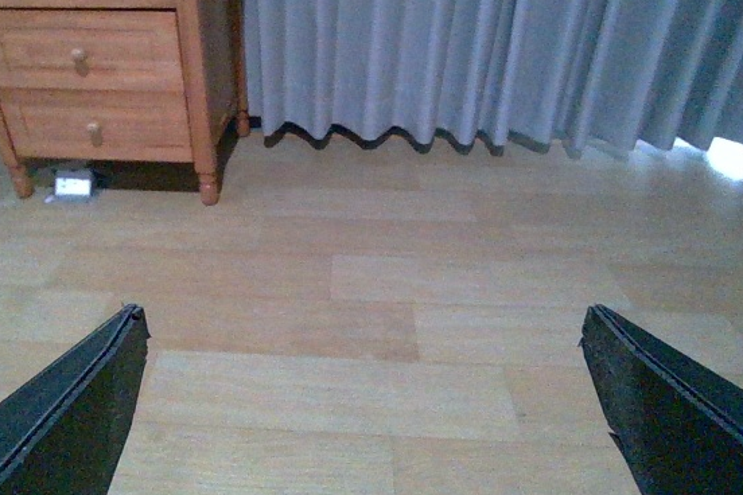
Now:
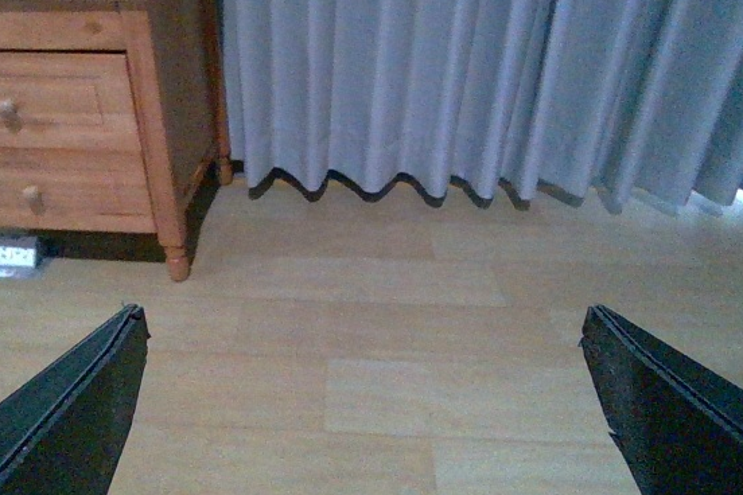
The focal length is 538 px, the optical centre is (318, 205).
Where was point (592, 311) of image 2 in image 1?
on the gripper
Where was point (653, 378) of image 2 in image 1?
on the gripper
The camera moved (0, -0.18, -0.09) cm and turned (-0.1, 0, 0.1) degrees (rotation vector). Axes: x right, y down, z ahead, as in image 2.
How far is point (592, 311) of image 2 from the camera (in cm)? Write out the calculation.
Same point in image 1: it moves with the camera, so can't triangulate
Depth by eye ≈ 9.9 cm
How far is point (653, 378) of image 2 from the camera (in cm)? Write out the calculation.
Same point in image 1: it moves with the camera, so can't triangulate
Depth by eye ≈ 8.1 cm
